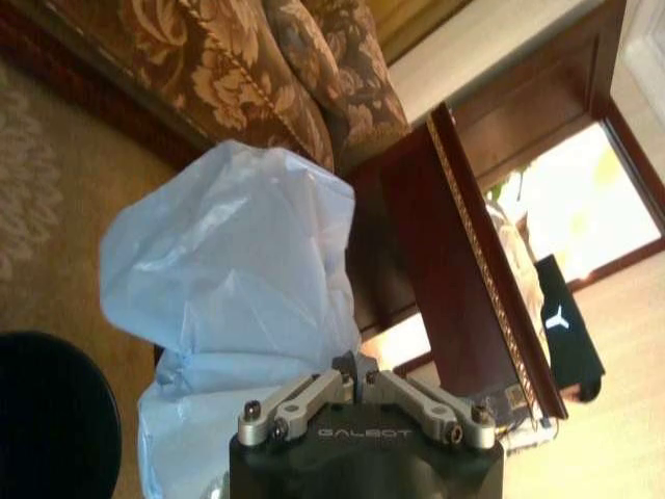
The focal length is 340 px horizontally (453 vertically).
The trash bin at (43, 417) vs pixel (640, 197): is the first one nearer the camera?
Yep.
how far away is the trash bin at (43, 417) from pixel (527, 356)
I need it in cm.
76.3 cm.
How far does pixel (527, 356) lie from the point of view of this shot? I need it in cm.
55.8 cm.
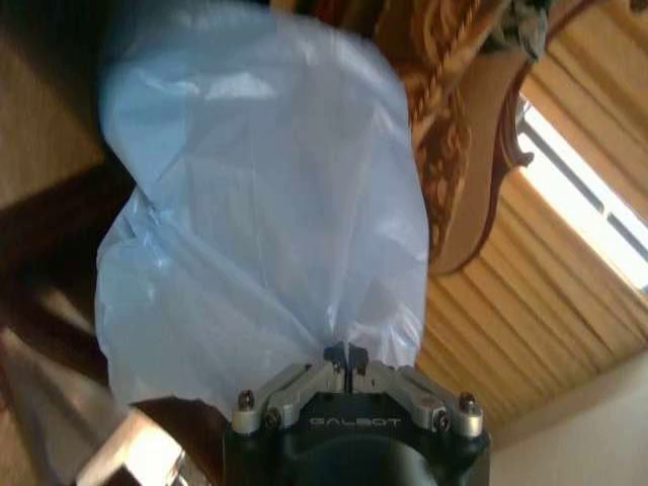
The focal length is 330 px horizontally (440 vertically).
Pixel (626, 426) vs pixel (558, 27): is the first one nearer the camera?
Nope.
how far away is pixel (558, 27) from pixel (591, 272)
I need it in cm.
145.9 cm.
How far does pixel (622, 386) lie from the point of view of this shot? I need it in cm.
227.0 cm.
